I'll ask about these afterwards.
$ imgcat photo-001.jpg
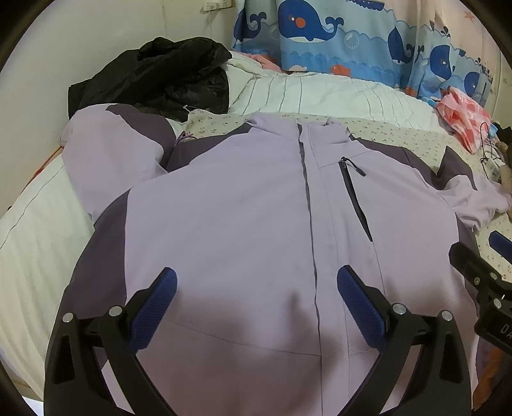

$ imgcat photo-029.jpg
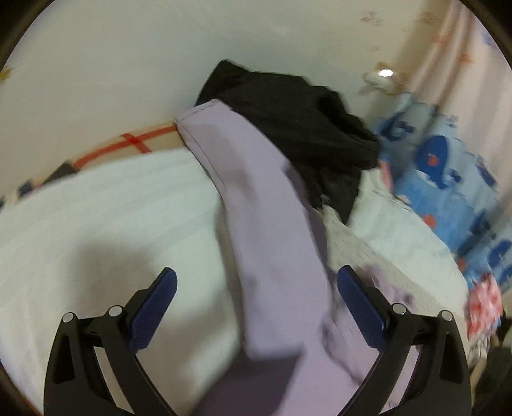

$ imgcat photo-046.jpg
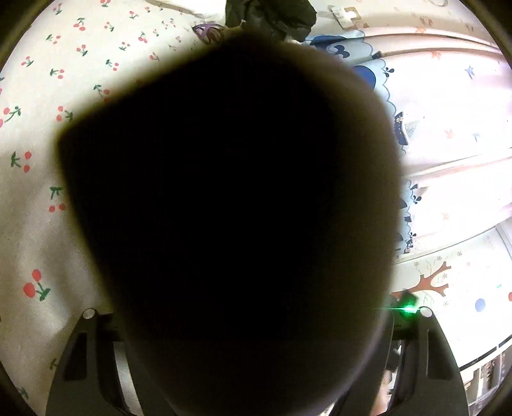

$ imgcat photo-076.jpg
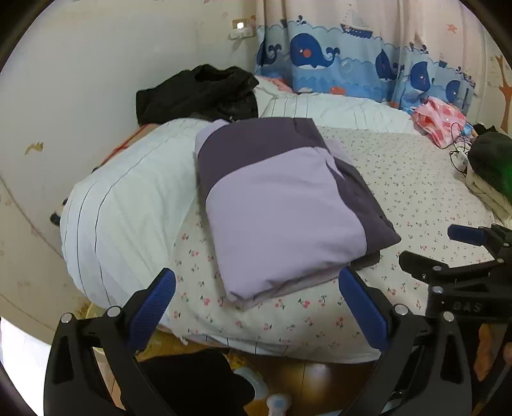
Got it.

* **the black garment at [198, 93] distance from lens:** 60 centimetres.
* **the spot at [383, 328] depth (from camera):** 6 centimetres.
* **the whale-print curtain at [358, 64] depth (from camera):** 77 centimetres.
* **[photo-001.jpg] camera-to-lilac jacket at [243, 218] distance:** 21 centimetres.
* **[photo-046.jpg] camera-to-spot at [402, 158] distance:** 88 centimetres.
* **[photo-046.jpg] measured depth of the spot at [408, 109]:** 70 centimetres.
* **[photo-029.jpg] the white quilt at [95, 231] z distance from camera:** 15 centimetres.
